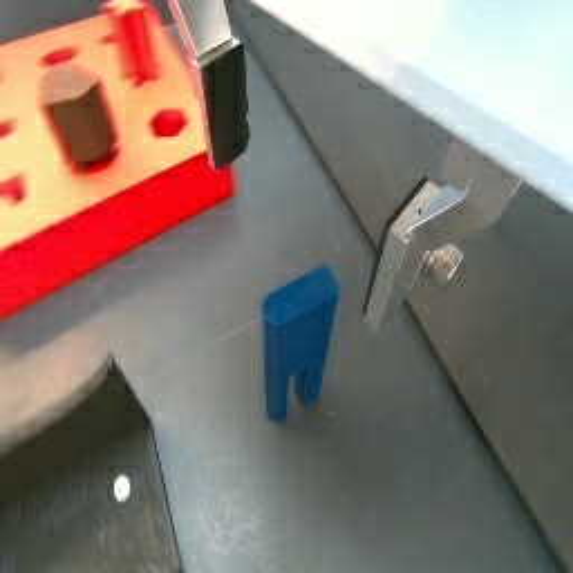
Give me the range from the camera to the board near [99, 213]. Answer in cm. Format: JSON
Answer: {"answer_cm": 27.4}
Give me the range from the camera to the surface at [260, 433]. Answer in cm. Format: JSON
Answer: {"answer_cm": 24.3}
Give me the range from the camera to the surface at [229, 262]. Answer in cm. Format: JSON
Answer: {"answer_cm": 30.7}
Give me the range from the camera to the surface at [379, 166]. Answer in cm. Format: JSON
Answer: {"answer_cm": 31.3}
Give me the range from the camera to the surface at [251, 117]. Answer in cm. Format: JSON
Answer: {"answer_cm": 39.9}
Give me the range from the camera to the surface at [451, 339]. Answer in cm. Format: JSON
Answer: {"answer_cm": 25.7}
